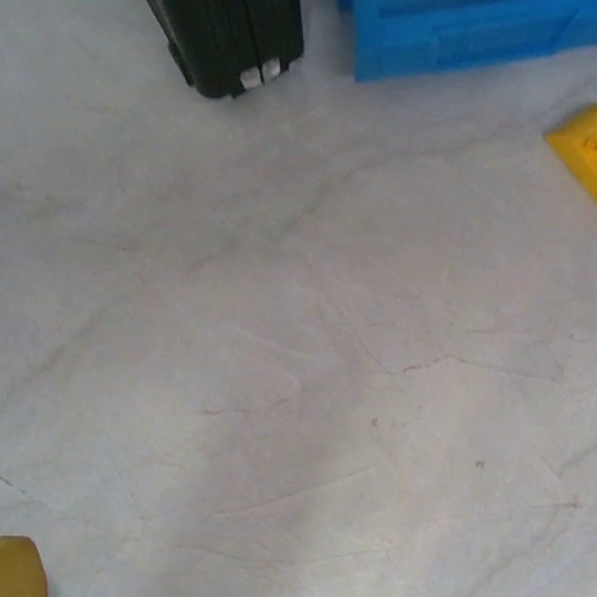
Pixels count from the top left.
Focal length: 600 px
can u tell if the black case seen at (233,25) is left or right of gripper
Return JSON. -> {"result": "left"}
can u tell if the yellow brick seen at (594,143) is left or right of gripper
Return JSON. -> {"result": "right"}
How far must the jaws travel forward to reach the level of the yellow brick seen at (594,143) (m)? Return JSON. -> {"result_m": 0.271}
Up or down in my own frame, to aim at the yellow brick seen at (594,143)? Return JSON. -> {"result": "up"}
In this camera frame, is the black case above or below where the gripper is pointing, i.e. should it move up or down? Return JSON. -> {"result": "up"}
